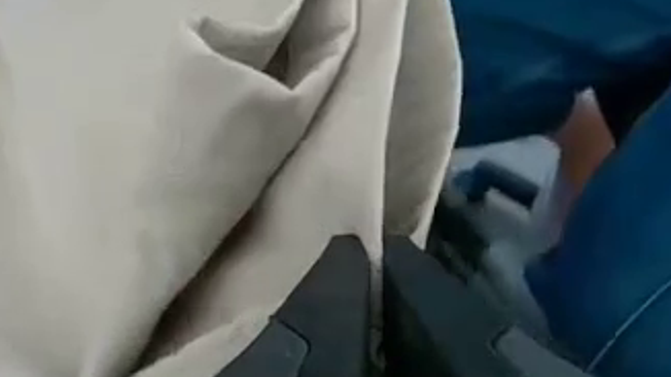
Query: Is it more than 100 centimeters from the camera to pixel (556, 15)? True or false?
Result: False.
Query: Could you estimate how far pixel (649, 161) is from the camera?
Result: Pixel (649, 161) sits about 47.6 centimeters away.
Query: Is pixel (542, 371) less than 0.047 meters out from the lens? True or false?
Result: False.
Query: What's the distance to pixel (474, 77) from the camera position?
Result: That's 60.3 centimeters.
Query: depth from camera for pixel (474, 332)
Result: That's 7.4 centimeters.
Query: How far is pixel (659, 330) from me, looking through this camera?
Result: Maybe 41.9 centimeters.
